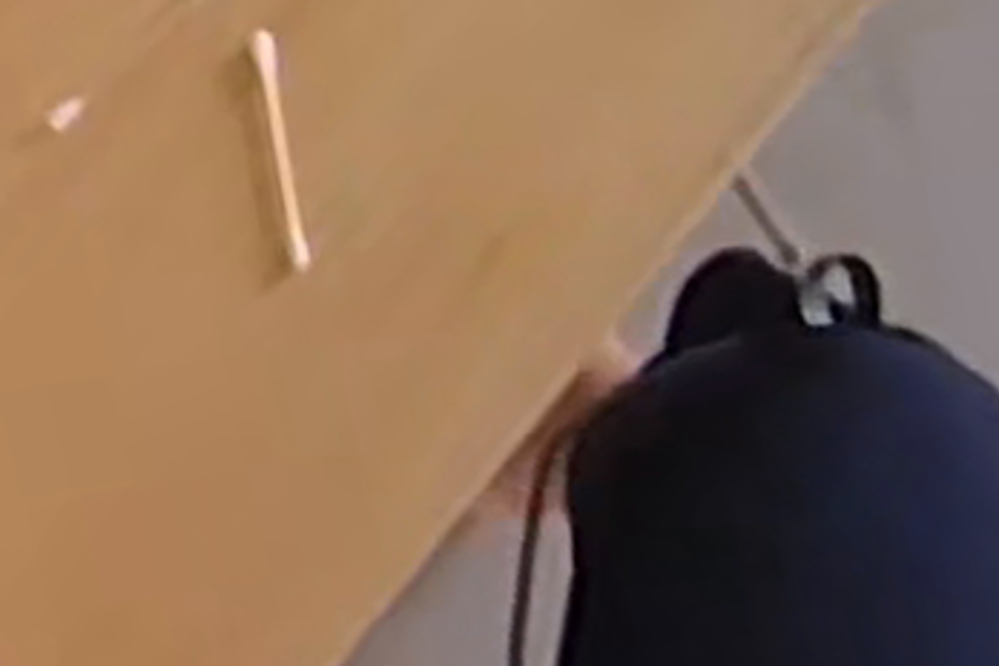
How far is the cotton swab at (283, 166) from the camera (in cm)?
65.8
